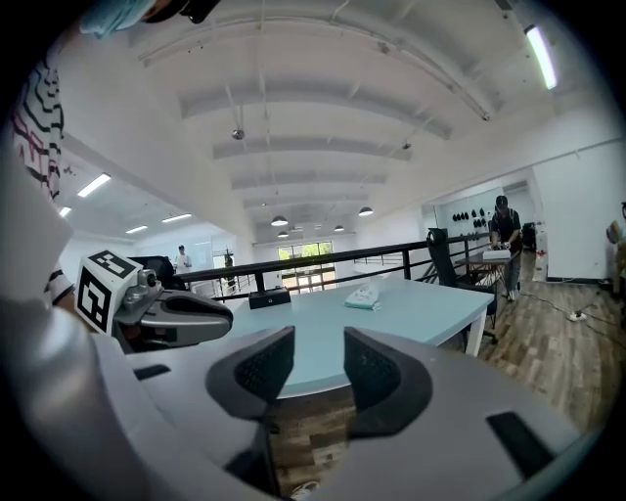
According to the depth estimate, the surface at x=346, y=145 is 3.5 m from the camera.
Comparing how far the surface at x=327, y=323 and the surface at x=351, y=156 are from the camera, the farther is the surface at x=351, y=156.
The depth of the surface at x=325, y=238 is 7.4 m.
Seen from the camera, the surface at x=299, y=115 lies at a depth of 2.5 m.
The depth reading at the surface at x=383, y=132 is 3.0 m.
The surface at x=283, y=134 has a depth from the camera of 3.0 m.
